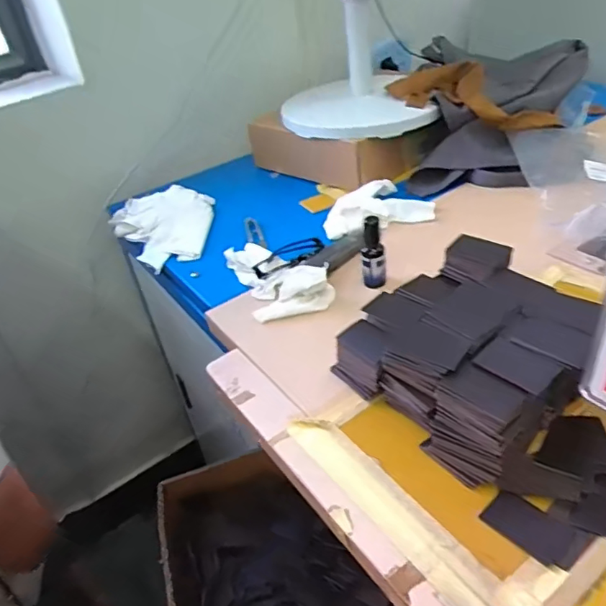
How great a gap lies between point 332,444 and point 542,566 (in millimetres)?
178

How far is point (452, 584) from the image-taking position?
1.186 ft

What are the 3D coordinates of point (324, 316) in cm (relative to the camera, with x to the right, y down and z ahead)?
(2.5, 1.6, 63.4)

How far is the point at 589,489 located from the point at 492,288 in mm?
178

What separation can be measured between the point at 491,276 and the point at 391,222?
281 millimetres

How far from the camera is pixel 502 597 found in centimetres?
34.9

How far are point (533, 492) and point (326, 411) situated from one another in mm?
185

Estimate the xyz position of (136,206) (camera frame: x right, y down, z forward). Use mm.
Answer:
(-269, -155, 871)

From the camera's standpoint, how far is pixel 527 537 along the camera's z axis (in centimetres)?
37.8

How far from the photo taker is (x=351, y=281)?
0.67 metres

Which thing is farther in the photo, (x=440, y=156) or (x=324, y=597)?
(x=440, y=156)

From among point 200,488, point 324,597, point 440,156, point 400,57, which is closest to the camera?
point 324,597

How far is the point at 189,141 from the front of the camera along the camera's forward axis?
104.4 cm

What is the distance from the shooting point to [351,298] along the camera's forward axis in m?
0.65

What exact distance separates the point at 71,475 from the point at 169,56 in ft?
2.83

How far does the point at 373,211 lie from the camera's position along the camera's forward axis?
76.6 cm

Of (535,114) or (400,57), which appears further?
(400,57)

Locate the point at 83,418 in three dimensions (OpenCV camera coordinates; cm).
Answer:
(-44.4, 23.4, 109.1)

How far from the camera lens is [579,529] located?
14.82 inches

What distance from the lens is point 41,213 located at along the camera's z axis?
2.545ft

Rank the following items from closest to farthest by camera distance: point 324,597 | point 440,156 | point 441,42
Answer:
point 324,597, point 440,156, point 441,42

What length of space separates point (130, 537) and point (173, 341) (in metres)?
0.53

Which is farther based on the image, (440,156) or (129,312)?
(129,312)
